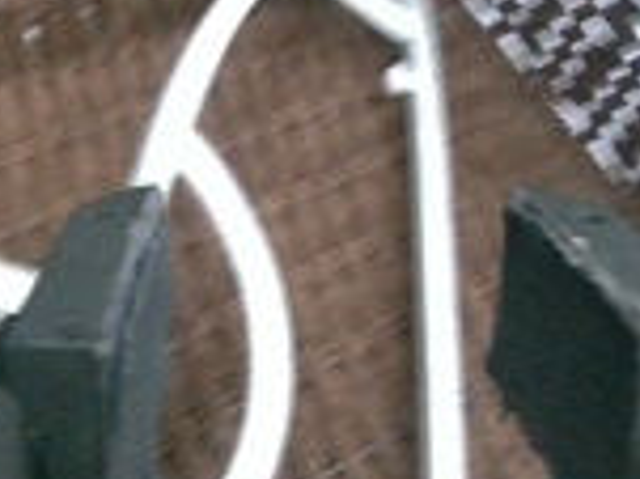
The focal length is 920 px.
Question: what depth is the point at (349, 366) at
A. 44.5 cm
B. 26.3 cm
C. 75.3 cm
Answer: B

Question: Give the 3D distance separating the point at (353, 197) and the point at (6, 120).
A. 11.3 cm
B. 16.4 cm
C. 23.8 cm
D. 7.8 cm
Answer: A

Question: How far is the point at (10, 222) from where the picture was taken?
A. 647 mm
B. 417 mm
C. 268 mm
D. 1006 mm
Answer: C

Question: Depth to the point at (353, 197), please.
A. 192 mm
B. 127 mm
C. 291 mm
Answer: C

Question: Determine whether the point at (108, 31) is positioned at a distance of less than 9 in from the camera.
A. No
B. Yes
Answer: A

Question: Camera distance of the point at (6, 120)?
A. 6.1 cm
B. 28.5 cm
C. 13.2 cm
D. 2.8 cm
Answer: B

